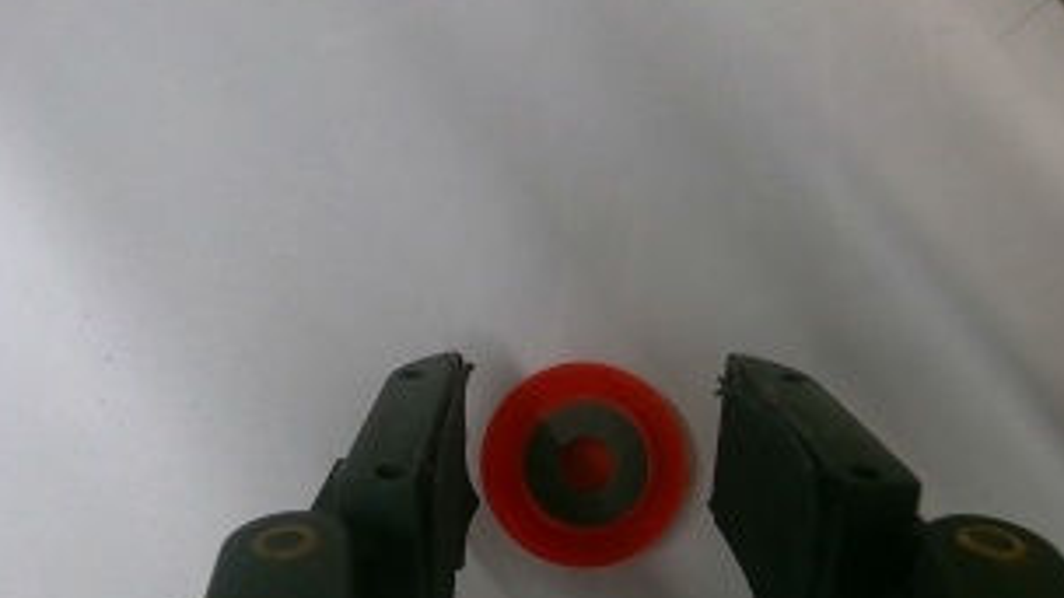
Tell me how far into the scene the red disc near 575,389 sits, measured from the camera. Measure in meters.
0.111m
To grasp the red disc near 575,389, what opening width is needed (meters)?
0.030m
